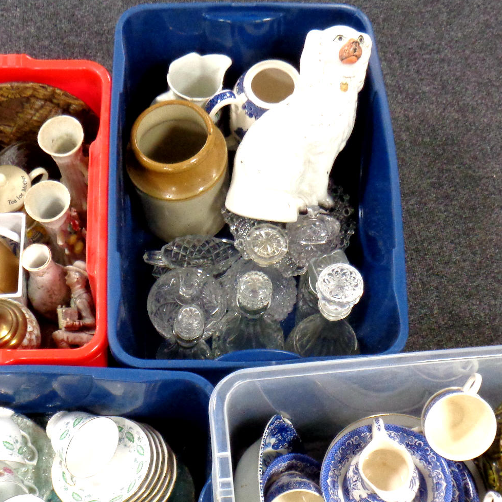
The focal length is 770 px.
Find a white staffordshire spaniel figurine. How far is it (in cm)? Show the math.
Location: (302, 130)
Edge pixels: (255, 216), (355, 32)
Apparent size = √((355 − 255)² + (216 − 32)²) = 209 px
Actual size ≈ 26.5 cm
Distance = focal length × actual size / apparent size = 770 × 26.5 / 209 = 97.6 cm
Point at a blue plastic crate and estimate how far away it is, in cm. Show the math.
Location: (351, 165)
Edge pixels: (191, 5), (364, 353)
Apparent size = √((364 − 191)² + (353 − 5)²) = 389 px
Actual size ≈ 55.2 cm
Distance = focal length × actual size / apparent size = 770 × 55.2 / 389 = 109.3 cm
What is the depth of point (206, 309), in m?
1.05
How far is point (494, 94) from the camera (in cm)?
152.3
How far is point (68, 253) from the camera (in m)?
1.06
